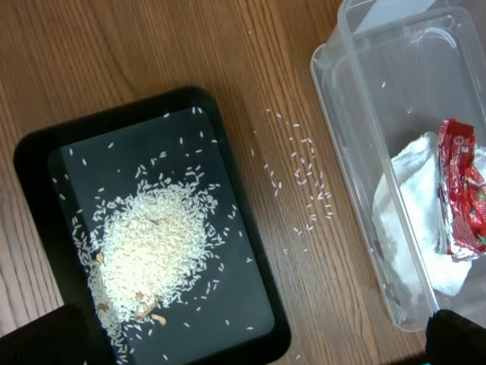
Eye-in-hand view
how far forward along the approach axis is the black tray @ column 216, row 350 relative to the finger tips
About 19.2 cm.
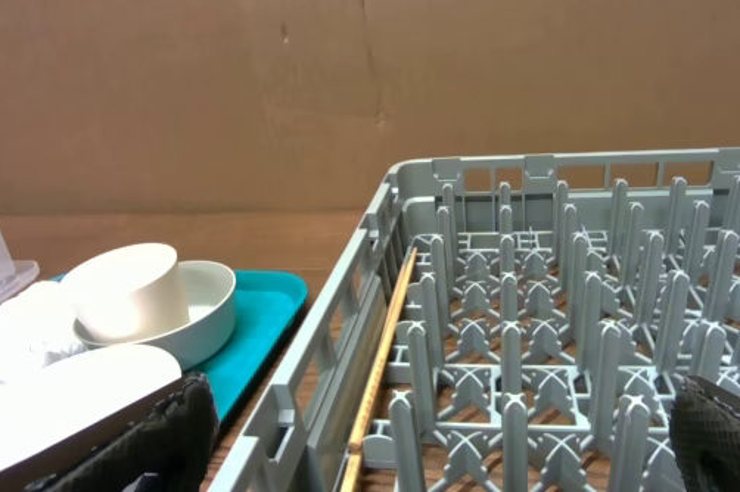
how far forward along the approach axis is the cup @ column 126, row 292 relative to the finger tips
About 20.5 cm.
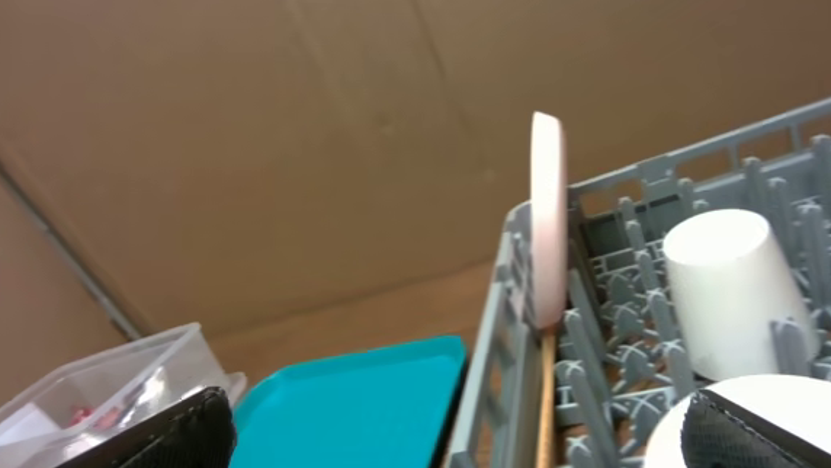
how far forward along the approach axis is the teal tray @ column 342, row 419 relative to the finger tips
About 28.2 cm.
